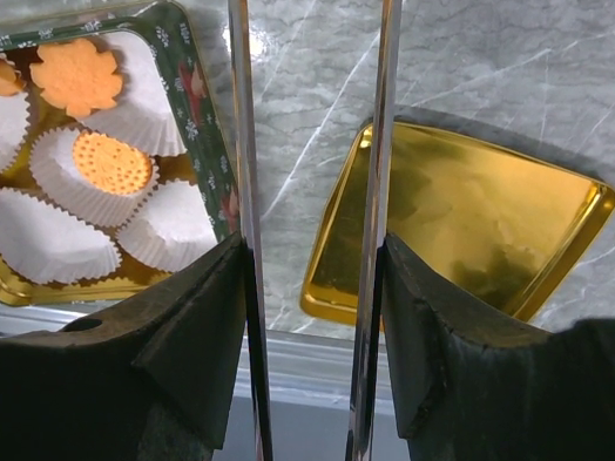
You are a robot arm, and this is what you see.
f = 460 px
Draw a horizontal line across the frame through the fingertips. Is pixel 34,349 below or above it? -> Below.
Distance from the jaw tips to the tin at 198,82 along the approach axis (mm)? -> 128 millimetres.
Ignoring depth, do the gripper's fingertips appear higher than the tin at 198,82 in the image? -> No.
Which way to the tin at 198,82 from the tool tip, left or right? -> Left.
